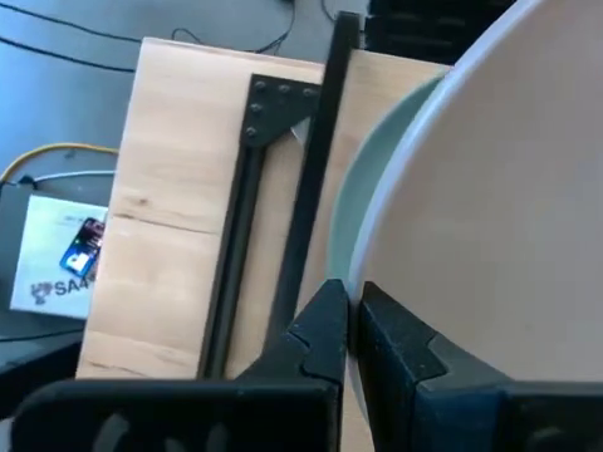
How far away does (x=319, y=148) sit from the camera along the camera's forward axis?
0.179 metres

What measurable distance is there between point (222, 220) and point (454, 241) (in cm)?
27.7

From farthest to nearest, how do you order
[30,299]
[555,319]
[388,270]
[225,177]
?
[30,299]
[225,177]
[555,319]
[388,270]

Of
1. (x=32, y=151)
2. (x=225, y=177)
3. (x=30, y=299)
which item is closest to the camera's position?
(x=225, y=177)

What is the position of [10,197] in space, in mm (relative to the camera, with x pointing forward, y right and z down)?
(1152, -807, -78)

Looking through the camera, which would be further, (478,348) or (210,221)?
(210,221)

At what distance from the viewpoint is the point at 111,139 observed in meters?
1.242

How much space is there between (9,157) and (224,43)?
29.27 inches

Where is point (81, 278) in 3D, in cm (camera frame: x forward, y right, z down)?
(105.1, -56.0, 13.3)

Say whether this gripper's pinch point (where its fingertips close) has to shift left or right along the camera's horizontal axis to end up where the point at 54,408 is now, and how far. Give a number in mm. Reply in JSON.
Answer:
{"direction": "left", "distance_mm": 35}

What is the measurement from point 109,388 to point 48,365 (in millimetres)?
725

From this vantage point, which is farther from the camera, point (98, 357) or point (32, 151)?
point (32, 151)

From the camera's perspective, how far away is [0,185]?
116.9 centimetres

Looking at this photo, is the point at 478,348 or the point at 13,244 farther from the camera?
the point at 13,244

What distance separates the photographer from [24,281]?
1070mm

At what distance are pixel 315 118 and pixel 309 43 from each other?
1185 mm

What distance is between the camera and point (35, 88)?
1.273m

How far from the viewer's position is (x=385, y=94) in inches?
8.50

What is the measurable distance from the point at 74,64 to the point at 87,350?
1.190 meters

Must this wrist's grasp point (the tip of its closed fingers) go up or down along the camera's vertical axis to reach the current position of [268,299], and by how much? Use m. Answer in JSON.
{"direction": "down", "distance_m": 0.044}

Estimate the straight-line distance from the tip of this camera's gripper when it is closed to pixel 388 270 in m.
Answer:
0.013

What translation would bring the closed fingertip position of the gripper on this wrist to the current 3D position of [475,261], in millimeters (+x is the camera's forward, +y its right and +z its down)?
(12, 38, -9)

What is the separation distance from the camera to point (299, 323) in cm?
7.8

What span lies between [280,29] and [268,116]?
1.047m

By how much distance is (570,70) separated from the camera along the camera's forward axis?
0.342ft

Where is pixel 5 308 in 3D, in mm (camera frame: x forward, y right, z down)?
(1136, -811, 226)

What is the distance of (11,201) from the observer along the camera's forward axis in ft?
3.772
